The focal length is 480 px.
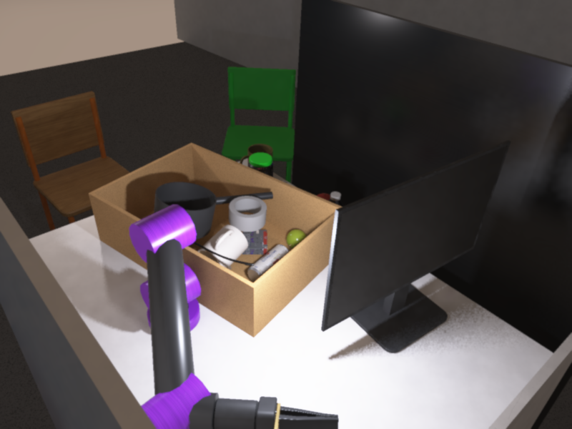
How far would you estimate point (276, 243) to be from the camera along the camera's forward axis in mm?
1465

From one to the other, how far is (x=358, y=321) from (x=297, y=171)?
39.51 inches

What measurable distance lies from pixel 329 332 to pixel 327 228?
273 millimetres

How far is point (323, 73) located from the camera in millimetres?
1762

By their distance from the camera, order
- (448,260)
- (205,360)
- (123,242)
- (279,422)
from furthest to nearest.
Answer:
1. (123,242)
2. (448,260)
3. (205,360)
4. (279,422)

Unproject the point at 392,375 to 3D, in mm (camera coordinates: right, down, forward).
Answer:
(245, 368, 1102)

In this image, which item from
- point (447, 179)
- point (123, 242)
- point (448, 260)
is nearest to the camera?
point (447, 179)

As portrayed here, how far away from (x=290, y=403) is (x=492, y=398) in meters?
0.45

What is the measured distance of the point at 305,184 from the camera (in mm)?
2088

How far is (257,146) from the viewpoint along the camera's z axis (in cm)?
177.4

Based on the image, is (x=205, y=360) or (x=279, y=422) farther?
(x=205, y=360)

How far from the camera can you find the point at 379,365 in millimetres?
1121

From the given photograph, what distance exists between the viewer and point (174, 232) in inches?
40.10

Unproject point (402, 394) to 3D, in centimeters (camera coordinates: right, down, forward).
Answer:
(25.8, 39.8, 106.2)

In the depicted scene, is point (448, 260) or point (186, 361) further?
point (448, 260)

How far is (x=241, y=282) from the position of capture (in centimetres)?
109.2

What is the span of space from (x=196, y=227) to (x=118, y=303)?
0.929ft

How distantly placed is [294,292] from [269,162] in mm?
511

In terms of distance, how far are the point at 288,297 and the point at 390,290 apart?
0.880ft

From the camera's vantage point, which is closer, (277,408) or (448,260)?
(277,408)

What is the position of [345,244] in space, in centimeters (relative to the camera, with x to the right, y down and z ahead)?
(11.6, 5.9, 93.2)

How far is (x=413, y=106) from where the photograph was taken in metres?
1.51

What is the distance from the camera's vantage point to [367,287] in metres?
1.07
